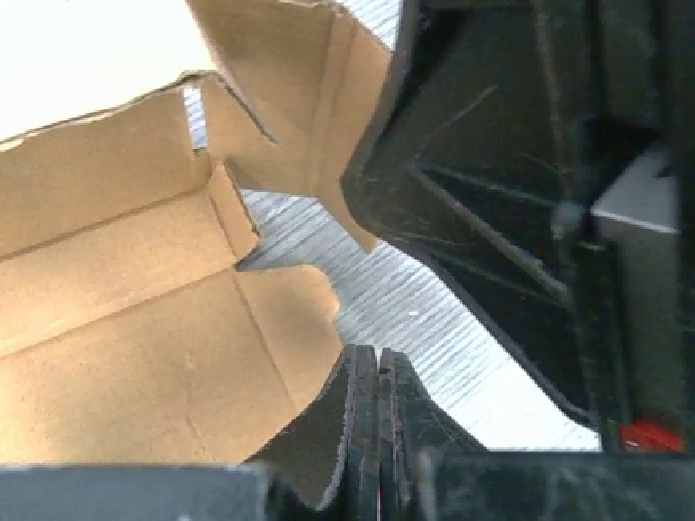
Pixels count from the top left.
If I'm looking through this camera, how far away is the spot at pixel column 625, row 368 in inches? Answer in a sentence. The depth of the spot at pixel column 625, row 368 is 2.5 inches.
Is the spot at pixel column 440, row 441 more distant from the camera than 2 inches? Yes
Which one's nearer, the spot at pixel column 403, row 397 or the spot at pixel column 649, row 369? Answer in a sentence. Comparing the spot at pixel column 403, row 397 and the spot at pixel column 649, row 369, the smaller distance from the camera belongs to the spot at pixel column 649, row 369.
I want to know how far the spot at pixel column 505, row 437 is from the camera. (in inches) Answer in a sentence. The spot at pixel column 505, row 437 sits 7.2 inches from the camera.
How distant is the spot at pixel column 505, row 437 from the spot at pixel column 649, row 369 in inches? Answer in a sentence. The spot at pixel column 505, row 437 lies at a distance from the spot at pixel column 649, row 369 of about 5.2 inches.
